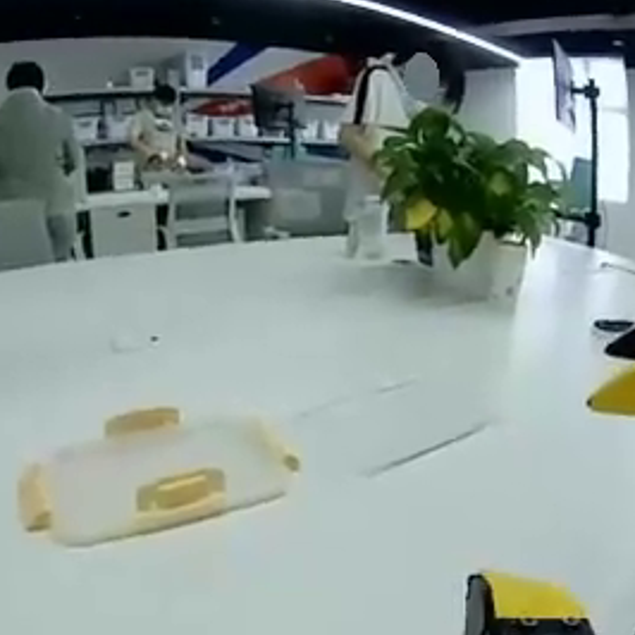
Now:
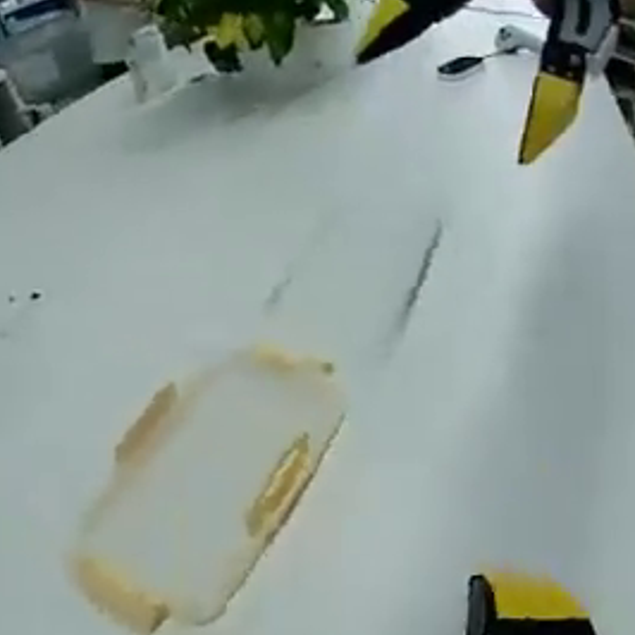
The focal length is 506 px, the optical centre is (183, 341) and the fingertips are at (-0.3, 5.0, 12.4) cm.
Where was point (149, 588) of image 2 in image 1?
[51, 501]
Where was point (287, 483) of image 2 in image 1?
[187, 495]
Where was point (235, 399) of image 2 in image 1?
[214, 446]
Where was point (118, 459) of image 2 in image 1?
[107, 432]
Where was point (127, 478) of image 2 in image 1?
[107, 449]
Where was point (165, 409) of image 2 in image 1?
[161, 422]
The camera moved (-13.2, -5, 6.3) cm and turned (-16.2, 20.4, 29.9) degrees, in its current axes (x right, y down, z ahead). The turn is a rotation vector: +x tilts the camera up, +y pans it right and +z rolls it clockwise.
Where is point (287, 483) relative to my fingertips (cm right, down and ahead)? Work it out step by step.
Same point in image 1: (187, 495)
Lens distortion: small
Corrected for the turn = (187, 495) rotated by (16.2, -20.4, -29.9) degrees = (52, 380)
Parallax in x = 52 - 287 = -235 px
Pixels from centre = 52 - 183 = -131 px
Depth = (focal length * move right - pixels from centre * move ahead) / parallax = (506 * (-13.2) - (-131) * 6.3) / (-235) = (-6679.2 - (-825.3)) / (-235) = -5853.9 / (-235) = 24.9 cm
Right of the camera: about 5.4 cm
Down from the camera: about 7.3 cm
From the fingertips = (right, down, depth) - fingertips = (5.4, 7.3, 24.9) - (-0.3, 5.0, 12.4) = (5.7, 2.3, 12.5) cm
Is that point where the fingertips would close? no
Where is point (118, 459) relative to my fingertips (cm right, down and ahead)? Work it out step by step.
Same point in image 1: (107, 432)
Lens distortion: small
Corrected for the turn = (107, 432) rotated by (16.2, -20.4, -29.9) degrees = (-59, 372)
Parallax in x = -59 - 118 = -177 px
Pixels from centre = -59 - 183 = -242 px
Depth = (focal length * move right - pixels from centre * move ahead) / parallax = (506 * (-13.2) - (-242) * 6.3) / (-177) = (-6679.2 - (-1524.6)) / (-177) = -5154.6 / (-177) = 29.1 cm
Right of the camera: about -3.8 cm
Down from the camera: about 7.0 cm
From the fingertips = (right, down, depth) - fingertips = (-3.8, 7.0, 29.1) - (-0.3, 5.0, 12.4) = (-3.5, 2.0, 16.7) cm
Is that point where the fingertips would close? no
